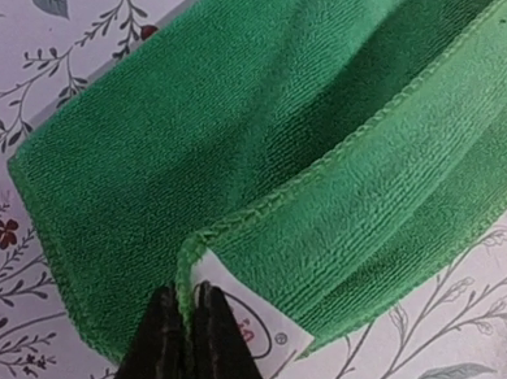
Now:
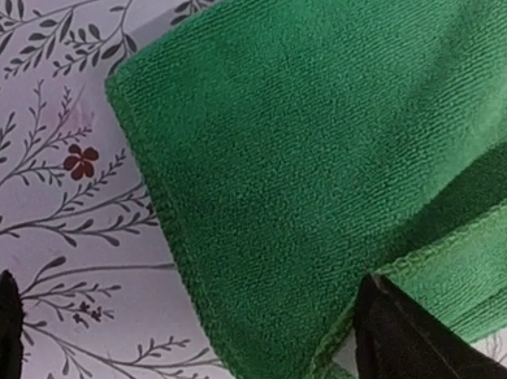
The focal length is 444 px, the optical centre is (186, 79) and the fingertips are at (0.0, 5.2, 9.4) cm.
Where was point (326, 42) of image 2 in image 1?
[182, 103]
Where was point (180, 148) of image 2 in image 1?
[67, 207]
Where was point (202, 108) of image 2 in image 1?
[85, 173]
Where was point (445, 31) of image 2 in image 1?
[278, 67]
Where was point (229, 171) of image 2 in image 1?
[114, 222]
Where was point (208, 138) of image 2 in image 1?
[93, 197]
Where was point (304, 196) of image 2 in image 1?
[181, 232]
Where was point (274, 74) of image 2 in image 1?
[143, 138]
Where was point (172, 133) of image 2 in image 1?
[60, 195]
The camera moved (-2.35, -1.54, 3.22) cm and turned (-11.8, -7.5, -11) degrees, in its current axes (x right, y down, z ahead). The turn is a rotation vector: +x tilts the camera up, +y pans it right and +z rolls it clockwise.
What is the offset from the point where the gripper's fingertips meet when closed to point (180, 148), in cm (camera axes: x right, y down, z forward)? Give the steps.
In image 1: (67, 207)
Lens distortion: too large to triangulate
Depth ≈ 13.7 cm
Right of the camera = (x - centre x) · depth / focal length = (180 - 186) · 13.7 / 444 = -0.2 cm
Down from the camera = (y - centre y) · depth / focal length = (148 - 79) · 13.7 / 444 = 2.1 cm
From the fingertips = (right, down, depth) - fingertips = (-0.2, 2.1, 13.7) - (0.0, 5.2, 9.4) = (-0.2, -3.1, 4.3) cm
Would closing now pinch that exact spot? no
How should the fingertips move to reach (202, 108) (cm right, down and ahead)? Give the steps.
In image 1: (85, 173)
Lens distortion: small
With the camera's turn undone = (85, 173) rotated by (11.8, 7.5, 11) degrees = (139, 65)
Shift in x = 139 - 202 = -63 px
Pixels from centre = 139 - 186 = -47 px
Depth = (focal length · move right - pixels from centre · move ahead) / shift = (444 · (-2.35) - (-47) · 3.22) / (-63) = (-1043.4 - (-151.34)) / (-63) = -892.06 / (-63) = 14.2 cm
Right of the camera = (x - centre x) · depth / focal length = (202 - 186) · 14.2 / 444 = 0.5 cm
Down from the camera = (y - centre y) · depth / focal length = (108 - 79) · 14.2 / 444 = 0.9 cm
From the fingertips = (right, down, depth) - fingertips = (0.5, 0.9, 14.2) - (0.0, 5.2, 9.4) = (0.5, -4.3, 4.8) cm
Would closing now pinch that exact spot? no
